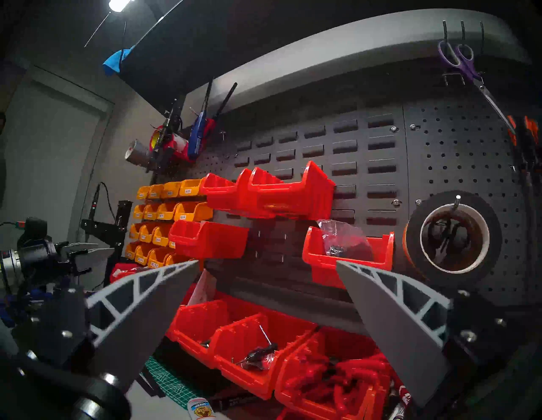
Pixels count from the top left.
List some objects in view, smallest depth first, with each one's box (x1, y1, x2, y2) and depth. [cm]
- black tape roll: [403, 191, 502, 288]; 22.7 cm
- red plastic bin: [302, 227, 394, 289]; 24.2 cm
- clear plastic bag: [317, 220, 374, 261]; 29.0 cm
- red plastic bin: [215, 308, 316, 399]; 30.4 cm
- green cutting mat: [145, 356, 199, 409]; 31.7 cm
- red plastic bin: [275, 327, 390, 420]; 31.8 cm
- red plastic bin: [166, 292, 261, 368]; 36.1 cm
- red plastic bin: [168, 220, 249, 259]; 39.8 cm
- yellow plastic bin: [178, 179, 202, 197]; 57.3 cm
- yellow plastic bin: [174, 202, 213, 222]; 61.9 cm
- yellow plastic bin: [161, 181, 182, 199]; 63.5 cm
- yellow plastic bin: [152, 223, 173, 247]; 64.5 cm
- blue cloth: [103, 46, 134, 76]; 65.2 cm
- yellow plastic bin: [157, 202, 180, 220]; 66.1 cm
- yellow plastic bin: [135, 242, 156, 266]; 69.0 cm
- yellow plastic bin: [125, 241, 141, 260]; 70.5 cm
- yellow plastic bin: [143, 203, 160, 220]; 71.0 cm
- yellow plastic bin: [137, 186, 151, 200]; 74.8 cm
- yellow plastic bin: [133, 204, 145, 220]; 75.9 cm

